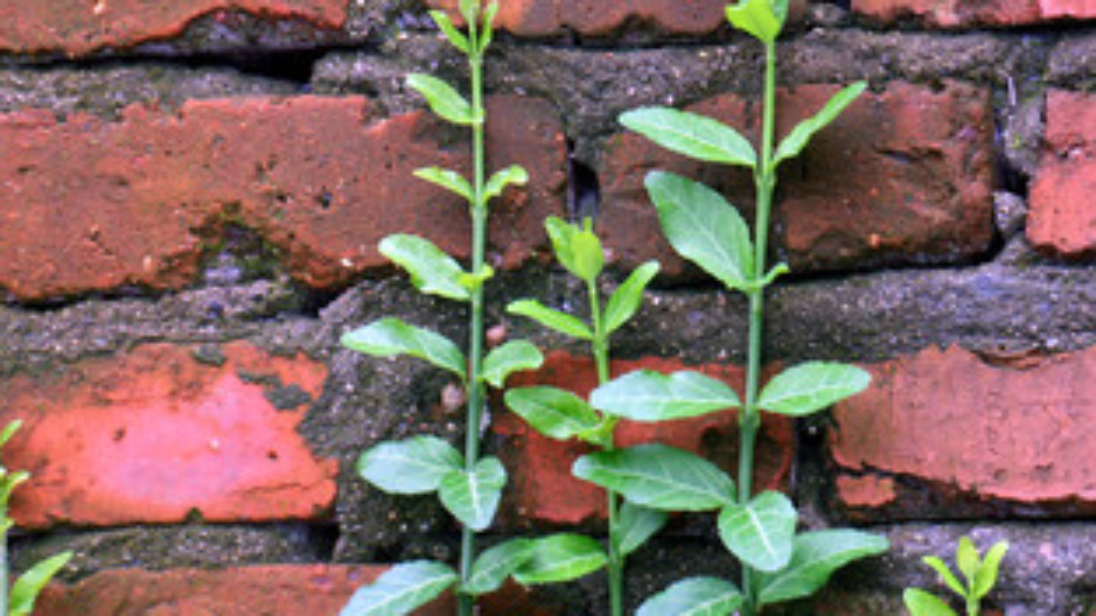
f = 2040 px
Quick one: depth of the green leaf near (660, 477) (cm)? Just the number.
56.1
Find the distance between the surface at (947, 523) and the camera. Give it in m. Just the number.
0.571
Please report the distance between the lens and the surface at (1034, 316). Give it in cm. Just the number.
57.0
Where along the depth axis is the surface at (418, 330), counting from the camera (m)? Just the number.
0.568
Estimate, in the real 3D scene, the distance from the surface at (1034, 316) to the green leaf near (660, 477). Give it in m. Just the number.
0.114
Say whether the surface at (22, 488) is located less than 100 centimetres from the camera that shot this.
Yes.
